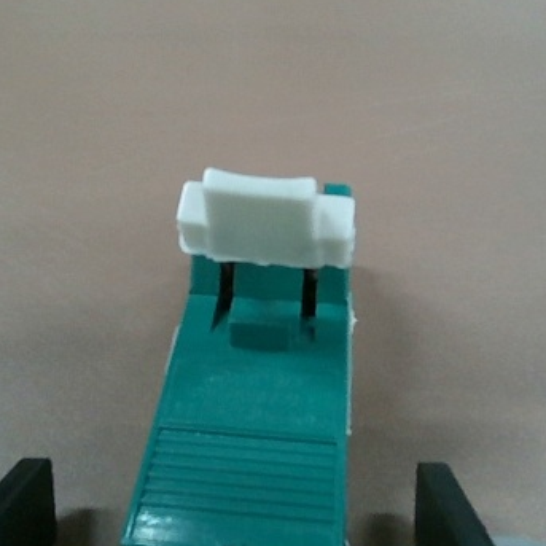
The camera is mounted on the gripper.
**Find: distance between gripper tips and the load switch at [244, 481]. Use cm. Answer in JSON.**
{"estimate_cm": 4.1}

